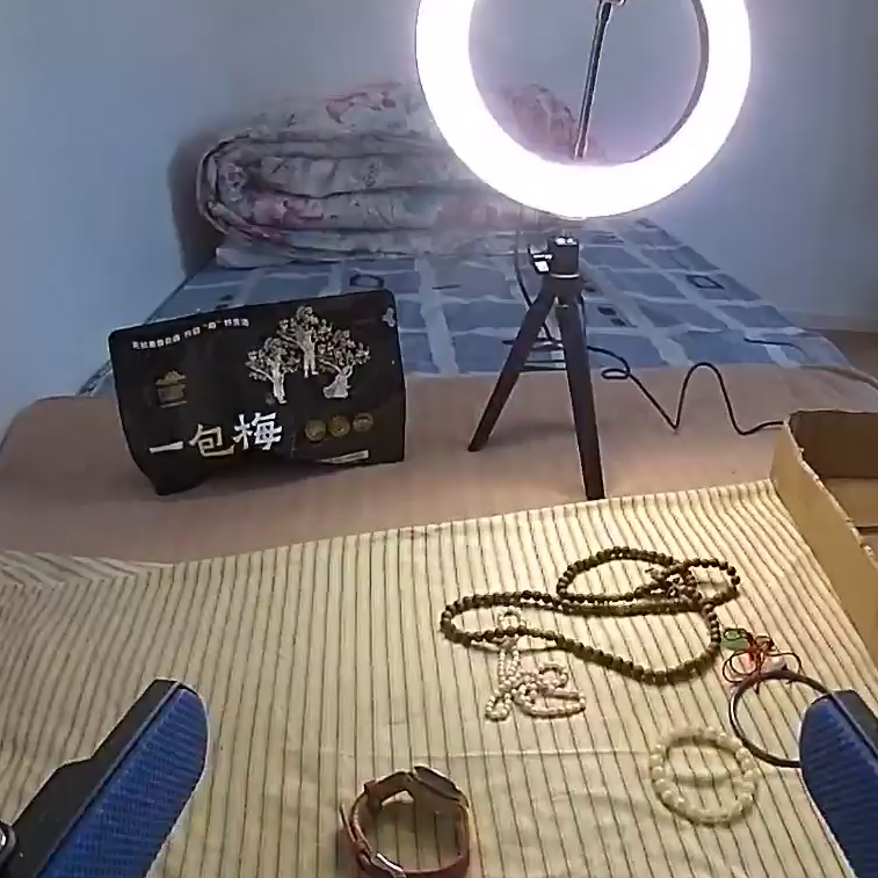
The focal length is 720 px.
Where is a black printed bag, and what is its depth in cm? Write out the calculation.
Location: (303, 382)
Edge pixels: (248, 306), (270, 457)
Size in pixels = sqrt((270 - 248)**2 + (457 - 306)**2) = 153 px
Actual size ~ 12.1 cm
Distance from the camera = focal length * actual size / size in pixels = 720 * 12.1 / 153 = 56.9 cm
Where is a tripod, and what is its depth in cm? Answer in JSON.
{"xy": [560, 267], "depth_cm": 52.8}
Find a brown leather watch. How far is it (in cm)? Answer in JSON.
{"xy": [425, 784], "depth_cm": 31.4}
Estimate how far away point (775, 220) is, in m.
1.824
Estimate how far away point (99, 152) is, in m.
0.799
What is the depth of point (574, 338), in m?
0.547
